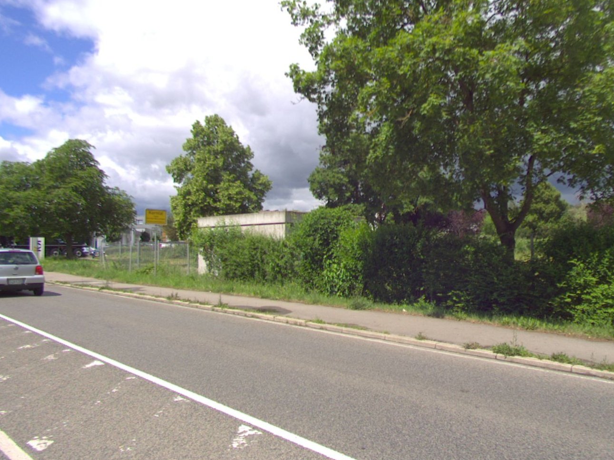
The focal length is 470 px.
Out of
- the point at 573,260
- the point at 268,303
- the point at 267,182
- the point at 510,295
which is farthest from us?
the point at 267,182

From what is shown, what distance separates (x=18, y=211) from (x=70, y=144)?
23.1 feet

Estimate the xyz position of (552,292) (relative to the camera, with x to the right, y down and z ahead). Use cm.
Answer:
(508, 127, 937)

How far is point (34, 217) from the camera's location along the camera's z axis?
134 feet

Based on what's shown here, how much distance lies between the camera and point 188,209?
1483 inches

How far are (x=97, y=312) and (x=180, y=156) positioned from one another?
3094 cm

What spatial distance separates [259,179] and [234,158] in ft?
10.6

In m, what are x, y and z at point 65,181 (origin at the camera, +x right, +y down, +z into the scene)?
(-20.00, -3.92, 41.74)

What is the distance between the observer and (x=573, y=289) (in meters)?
9.13

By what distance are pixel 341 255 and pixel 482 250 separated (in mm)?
4627

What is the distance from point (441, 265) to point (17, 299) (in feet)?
39.3

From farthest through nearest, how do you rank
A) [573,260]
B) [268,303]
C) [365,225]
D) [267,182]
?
1. [267,182]
2. [365,225]
3. [268,303]
4. [573,260]

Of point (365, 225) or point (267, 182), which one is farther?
point (267, 182)

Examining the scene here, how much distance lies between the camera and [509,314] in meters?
10.0

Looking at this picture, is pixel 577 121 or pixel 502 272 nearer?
pixel 577 121

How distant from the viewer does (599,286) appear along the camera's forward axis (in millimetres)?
8810

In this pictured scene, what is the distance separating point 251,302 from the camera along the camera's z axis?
12957 millimetres

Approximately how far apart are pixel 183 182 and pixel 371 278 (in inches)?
1162

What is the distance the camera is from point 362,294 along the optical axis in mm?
13621

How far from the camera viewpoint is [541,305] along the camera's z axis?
383 inches

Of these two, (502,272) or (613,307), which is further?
(502,272)

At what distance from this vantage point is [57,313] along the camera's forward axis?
441 inches

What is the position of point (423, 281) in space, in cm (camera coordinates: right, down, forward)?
(301, 128, 1193)
